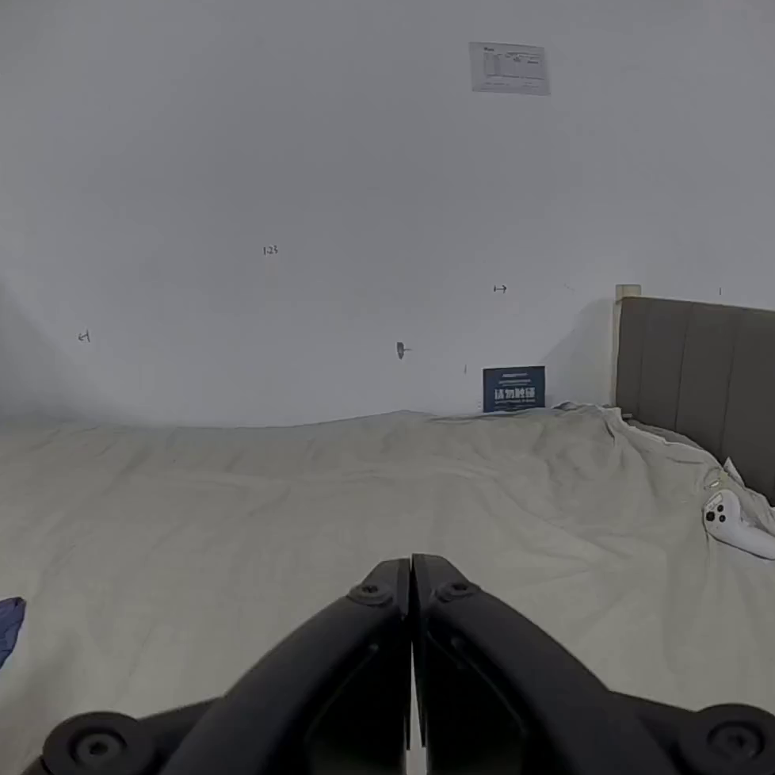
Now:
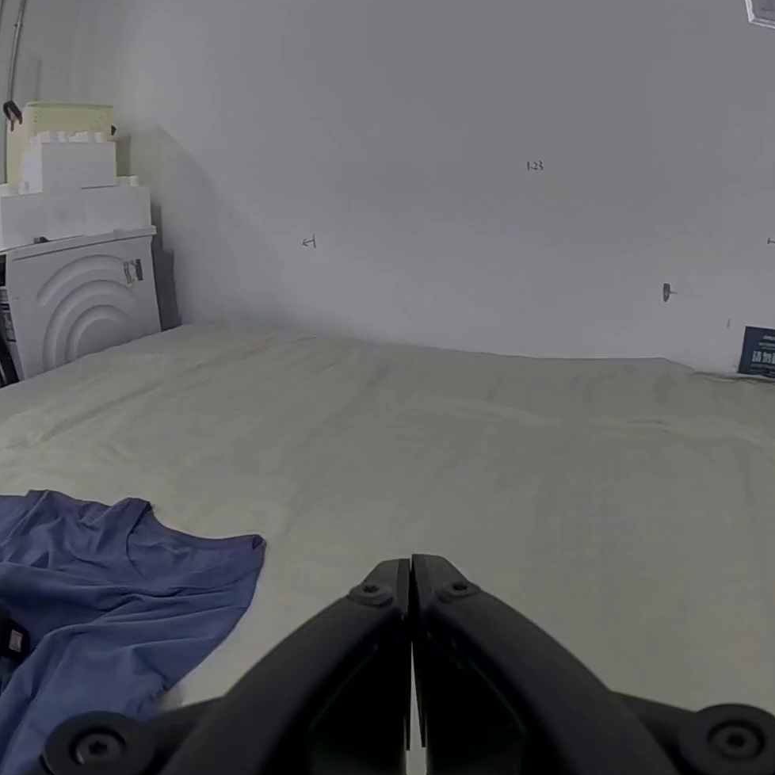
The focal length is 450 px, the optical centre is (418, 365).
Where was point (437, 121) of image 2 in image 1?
[185, 215]
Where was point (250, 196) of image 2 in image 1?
[32, 293]
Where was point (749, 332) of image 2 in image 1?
[487, 373]
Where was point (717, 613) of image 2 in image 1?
hidden
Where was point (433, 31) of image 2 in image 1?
[184, 129]
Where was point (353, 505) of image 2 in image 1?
[92, 569]
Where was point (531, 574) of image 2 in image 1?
[216, 610]
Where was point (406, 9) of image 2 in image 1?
[164, 109]
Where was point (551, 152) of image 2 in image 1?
[285, 236]
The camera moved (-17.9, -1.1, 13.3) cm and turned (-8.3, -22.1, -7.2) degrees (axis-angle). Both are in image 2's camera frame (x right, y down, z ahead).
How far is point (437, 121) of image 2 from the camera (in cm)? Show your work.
Match in image 1: (185, 215)
Lens distortion: too large to triangulate
Depth: about 103.6 cm
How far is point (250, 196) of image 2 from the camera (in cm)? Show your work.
Match in image 1: (32, 293)
Lens distortion: too large to triangulate
Depth: about 128.9 cm
